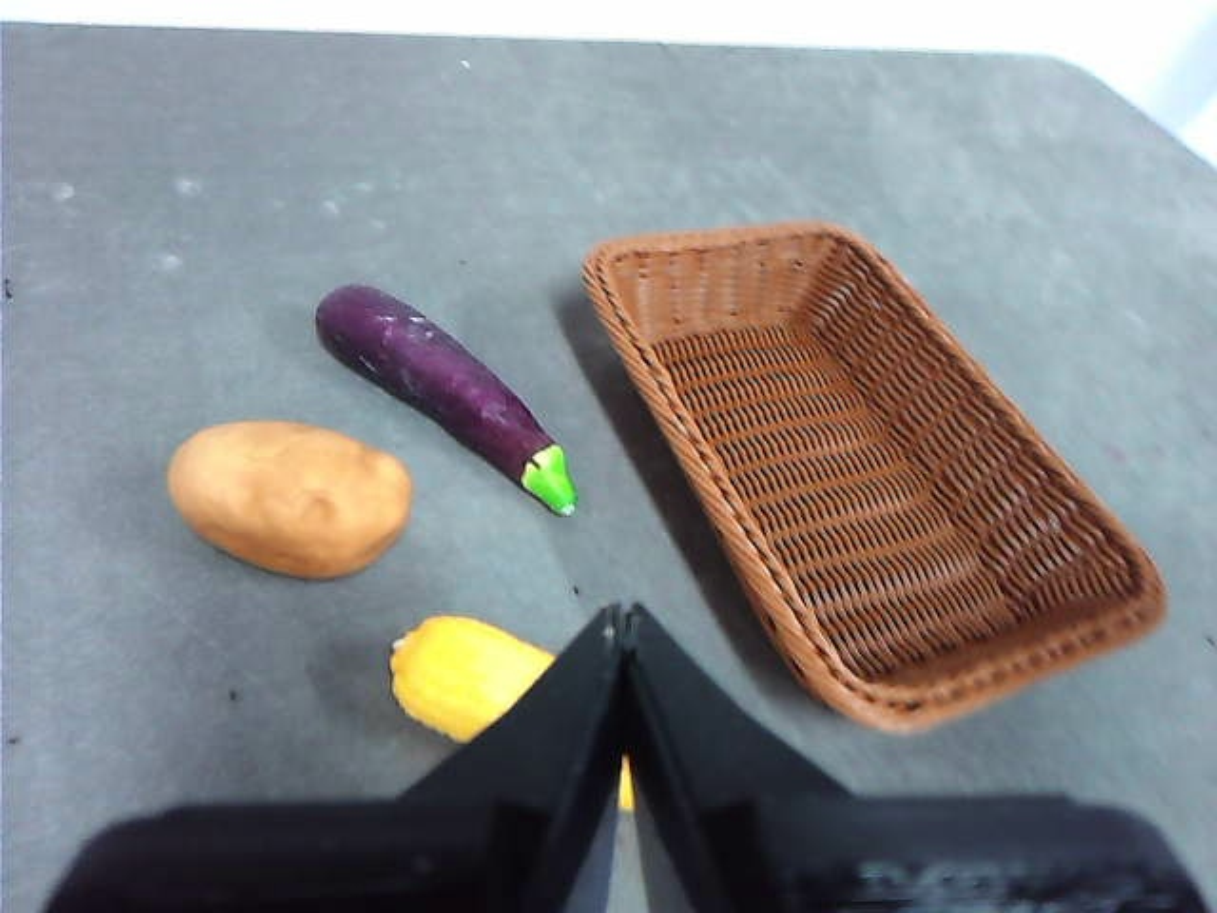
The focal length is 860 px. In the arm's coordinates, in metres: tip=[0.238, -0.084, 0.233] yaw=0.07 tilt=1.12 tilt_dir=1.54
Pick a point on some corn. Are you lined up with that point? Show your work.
Corn: at (466, 678)
Spot straight below the gripper: below the image
Gap right in the image ≈ -0.021 m
Gap up in the image ≈ 0.088 m
Image right, in the arm's axes = (cos(yaw), sin(yaw)) = (cos(0.07), sin(0.07)) = (0.998, 0.070)
Image up, in the arm's axes = (-sin(yaw), cos(yaw)) = (-0.070, 0.998)
Move = gap right · image right + gap up · image up = -0.021 · (0.998, 0.070) + 0.088 · (-0.070, 0.998) = (-0.027, 0.086) m
Goal = tip + move = (0.238, -0.084) + (-0.027, 0.086) = (0.211, 0.002) m
Length of the move = √((-0.027)² + 0.086²) = 0.090 m
Lined up (within 0.02 m)? 0.090 ≥ 0.02, so no
